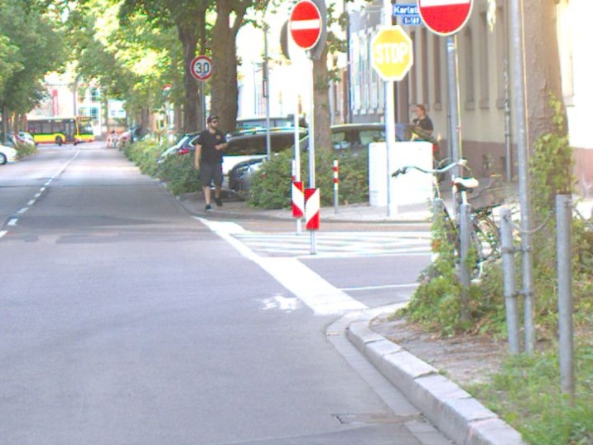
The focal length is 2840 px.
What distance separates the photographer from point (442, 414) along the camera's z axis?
16.0 m

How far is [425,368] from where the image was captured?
17481mm

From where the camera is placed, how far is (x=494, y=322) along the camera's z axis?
19.2m

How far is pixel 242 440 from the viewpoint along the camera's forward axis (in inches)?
580

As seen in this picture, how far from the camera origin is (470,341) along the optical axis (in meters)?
18.8
